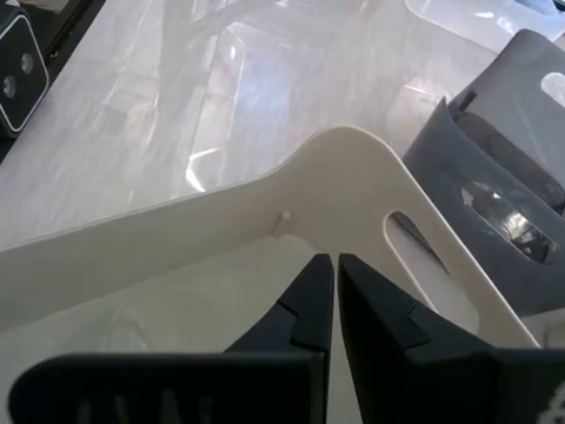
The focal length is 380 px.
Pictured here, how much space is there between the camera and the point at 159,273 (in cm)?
18.6

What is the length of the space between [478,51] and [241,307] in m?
0.41

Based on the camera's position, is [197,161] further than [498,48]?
No

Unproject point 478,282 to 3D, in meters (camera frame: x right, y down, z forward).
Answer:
(0.072, 0.026, 0.136)

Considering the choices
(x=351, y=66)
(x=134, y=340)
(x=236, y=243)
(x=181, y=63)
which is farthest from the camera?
(x=351, y=66)

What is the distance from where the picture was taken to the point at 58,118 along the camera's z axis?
219mm

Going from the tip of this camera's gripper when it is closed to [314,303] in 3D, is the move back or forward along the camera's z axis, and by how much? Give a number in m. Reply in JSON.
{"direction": "back", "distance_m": 0.033}

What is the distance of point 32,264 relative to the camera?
0.13m

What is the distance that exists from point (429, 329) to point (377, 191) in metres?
0.10

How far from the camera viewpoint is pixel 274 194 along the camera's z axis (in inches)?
7.05

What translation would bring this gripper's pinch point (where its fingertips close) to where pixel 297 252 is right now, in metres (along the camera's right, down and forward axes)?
(-0.009, 0.004, 0.105)

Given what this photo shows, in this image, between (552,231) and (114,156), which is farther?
(114,156)

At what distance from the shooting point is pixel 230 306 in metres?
0.19

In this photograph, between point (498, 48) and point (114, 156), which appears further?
point (498, 48)

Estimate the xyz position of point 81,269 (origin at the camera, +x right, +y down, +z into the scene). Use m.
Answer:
(-0.075, 0.021, 0.148)

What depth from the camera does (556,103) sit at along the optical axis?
0.29 metres

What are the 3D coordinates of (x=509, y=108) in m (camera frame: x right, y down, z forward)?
(0.186, -0.084, 0.302)

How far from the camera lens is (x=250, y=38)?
1.014 feet

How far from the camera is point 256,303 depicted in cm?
19.2

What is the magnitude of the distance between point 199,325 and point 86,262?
0.191 ft

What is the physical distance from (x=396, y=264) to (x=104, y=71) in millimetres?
212

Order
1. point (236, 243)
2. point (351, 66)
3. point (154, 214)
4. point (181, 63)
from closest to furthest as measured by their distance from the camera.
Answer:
1. point (154, 214)
2. point (236, 243)
3. point (181, 63)
4. point (351, 66)

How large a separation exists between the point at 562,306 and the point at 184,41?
293mm

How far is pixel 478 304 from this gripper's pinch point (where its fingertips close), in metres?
0.07

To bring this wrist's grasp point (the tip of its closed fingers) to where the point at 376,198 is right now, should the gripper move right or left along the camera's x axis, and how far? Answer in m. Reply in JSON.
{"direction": "right", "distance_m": 0.023}

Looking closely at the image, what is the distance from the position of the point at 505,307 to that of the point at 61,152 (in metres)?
0.22

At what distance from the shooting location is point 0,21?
17.6 centimetres
